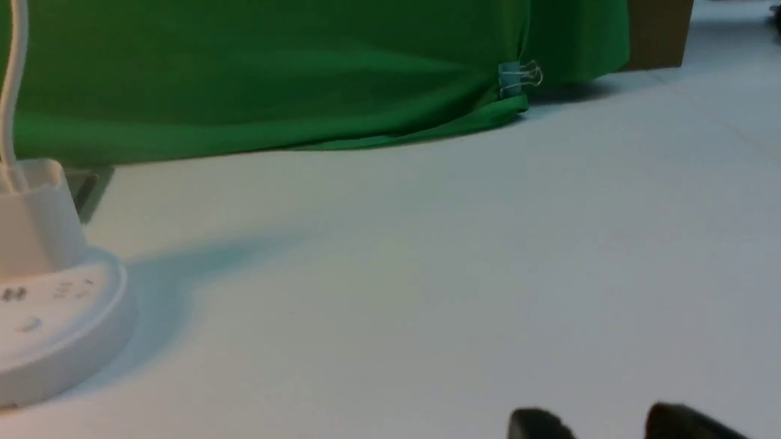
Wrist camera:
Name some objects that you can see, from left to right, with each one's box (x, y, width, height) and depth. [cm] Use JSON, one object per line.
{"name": "green cloth", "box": [523, 0, 107, 89], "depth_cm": 61.4}
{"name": "brown cardboard box", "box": [622, 0, 72, 71], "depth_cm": 66.8}

